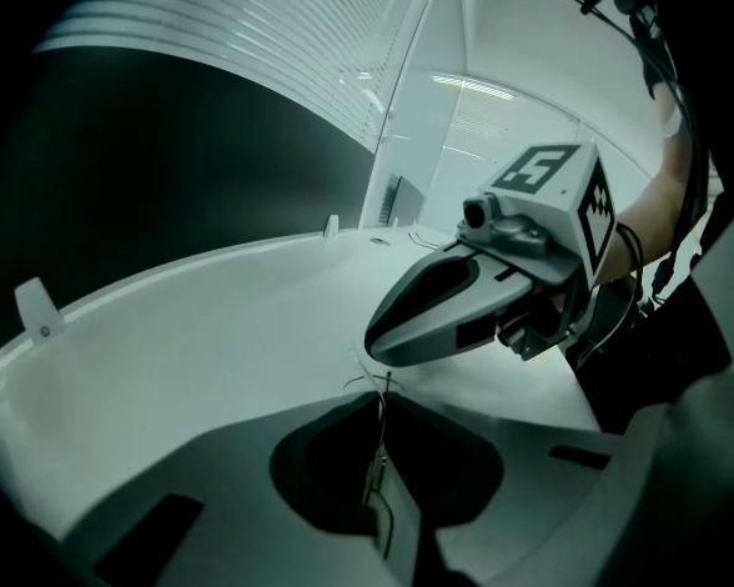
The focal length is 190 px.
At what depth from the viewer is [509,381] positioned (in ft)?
0.537

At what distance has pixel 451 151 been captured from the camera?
1.288 metres

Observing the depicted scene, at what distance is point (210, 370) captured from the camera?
0.340ft

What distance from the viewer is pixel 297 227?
1.172ft

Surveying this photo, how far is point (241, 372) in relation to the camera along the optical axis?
0.365 ft

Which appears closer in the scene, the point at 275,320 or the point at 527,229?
the point at 527,229

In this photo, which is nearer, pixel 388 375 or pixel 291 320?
pixel 388 375

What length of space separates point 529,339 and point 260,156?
0.370m

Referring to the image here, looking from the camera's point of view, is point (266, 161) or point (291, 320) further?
point (266, 161)

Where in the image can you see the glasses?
(376, 452)

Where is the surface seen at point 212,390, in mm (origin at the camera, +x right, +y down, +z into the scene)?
(-99, 60, 93)

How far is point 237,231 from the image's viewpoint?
244mm

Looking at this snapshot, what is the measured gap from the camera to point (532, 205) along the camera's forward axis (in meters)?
0.075

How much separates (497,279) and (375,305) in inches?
6.23

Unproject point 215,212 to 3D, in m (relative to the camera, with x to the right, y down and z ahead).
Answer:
(-0.197, -0.106, 0.200)

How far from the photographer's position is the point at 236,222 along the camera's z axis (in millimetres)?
236

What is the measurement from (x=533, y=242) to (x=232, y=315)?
0.231 m

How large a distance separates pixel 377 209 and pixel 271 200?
494 mm
